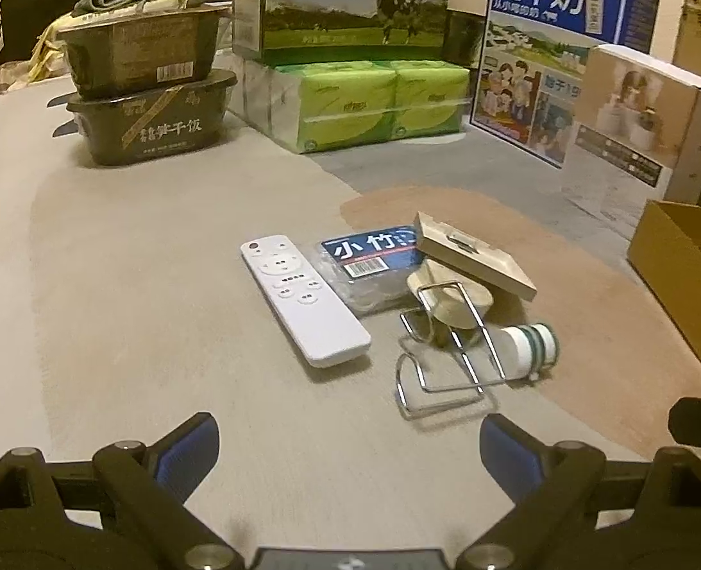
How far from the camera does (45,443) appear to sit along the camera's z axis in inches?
8.31

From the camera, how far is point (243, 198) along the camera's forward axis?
442mm

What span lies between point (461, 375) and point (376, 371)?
0.170 ft

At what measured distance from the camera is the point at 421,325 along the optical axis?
31.4cm

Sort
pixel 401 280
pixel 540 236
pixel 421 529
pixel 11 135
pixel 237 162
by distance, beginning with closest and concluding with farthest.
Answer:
pixel 421 529
pixel 401 280
pixel 540 236
pixel 237 162
pixel 11 135

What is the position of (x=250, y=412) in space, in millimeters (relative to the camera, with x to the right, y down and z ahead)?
(-53, 68, 246)

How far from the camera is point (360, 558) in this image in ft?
0.194

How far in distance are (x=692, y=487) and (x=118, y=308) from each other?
327 mm

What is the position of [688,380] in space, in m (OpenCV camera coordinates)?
(0.248, 0.068, 0.283)

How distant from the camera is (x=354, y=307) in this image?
0.310 m

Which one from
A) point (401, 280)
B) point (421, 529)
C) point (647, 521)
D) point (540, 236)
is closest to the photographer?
point (647, 521)

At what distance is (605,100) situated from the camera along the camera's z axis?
0.421 metres

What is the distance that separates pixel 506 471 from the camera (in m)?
0.115

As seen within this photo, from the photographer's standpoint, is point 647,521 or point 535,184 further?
point 535,184

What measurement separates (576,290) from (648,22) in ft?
1.286

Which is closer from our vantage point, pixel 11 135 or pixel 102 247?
pixel 102 247

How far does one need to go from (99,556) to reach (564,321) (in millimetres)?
337

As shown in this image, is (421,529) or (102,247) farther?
(102,247)

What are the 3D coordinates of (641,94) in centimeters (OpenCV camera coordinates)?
(28.5, -19.1, 38.1)

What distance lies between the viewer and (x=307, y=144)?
1.732ft

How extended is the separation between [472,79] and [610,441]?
58.7cm

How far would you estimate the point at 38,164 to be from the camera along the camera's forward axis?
506 millimetres

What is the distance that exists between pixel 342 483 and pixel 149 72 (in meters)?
0.468
